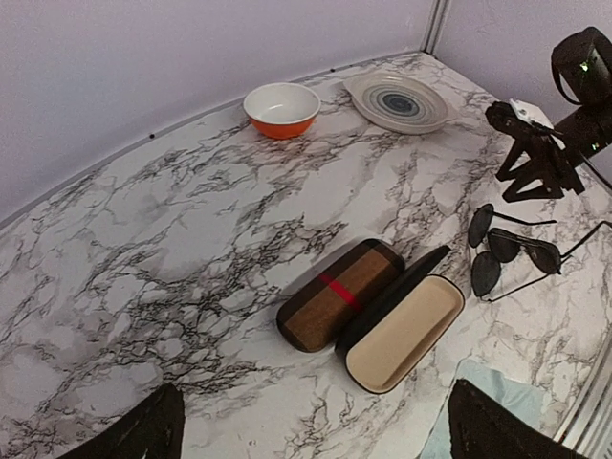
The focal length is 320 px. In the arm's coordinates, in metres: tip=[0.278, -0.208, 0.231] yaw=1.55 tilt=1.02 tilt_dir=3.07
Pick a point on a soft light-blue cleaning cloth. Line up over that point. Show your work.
Soft light-blue cleaning cloth: at (521, 399)
Spot straight below the gripper: (297, 419)
Gap right in the image: about 0.258 m
Gap up in the image: about -0.005 m (measured parallel to the ground, though from here the point appears above the landing spot)
Image right, in the arm's axes = (cos(yaw), sin(yaw)) = (cos(1.55), sin(1.55)) = (0.021, 1.000)
Image up, in the arm's axes = (-sin(yaw), cos(yaw)) = (-1.000, 0.021)
Move = gap right * image right + gap up * image up = 0.258 * (0.021, 1.000) + (-0.005) * (-1.000, 0.021) = (0.010, 0.258) m
New position = tip + move = (0.278, -0.208) + (0.010, 0.258) = (0.288, 0.050) m
Distance to move = sqrt(0.010^2 + 0.258^2) = 0.258 m
Lined up before moving (within 0.02 m)? 0.258 >= 0.02, so no
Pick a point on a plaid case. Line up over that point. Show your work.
Plaid case: at (311, 319)
Spot straight below the gripper: (297, 419)
Gap right in the image: about 0.012 m
Gap up in the image: about 0.094 m
Image right, in the arm's axes = (cos(yaw), sin(yaw)) = (cos(1.55), sin(1.55)) = (0.021, 1.000)
Image up, in the arm's axes = (-sin(yaw), cos(yaw)) = (-1.000, 0.021)
Move = gap right * image right + gap up * image up = 0.012 * (0.021, 1.000) + 0.094 * (-1.000, 0.021) = (-0.094, 0.014) m
New position = tip + move = (0.278, -0.208) + (-0.094, 0.014) = (0.184, -0.194) m
Distance to move = sqrt((-0.094)^2 + 0.014^2) = 0.095 m
Lined up before moving (within 0.02 m)? 0.095 >= 0.02, so no
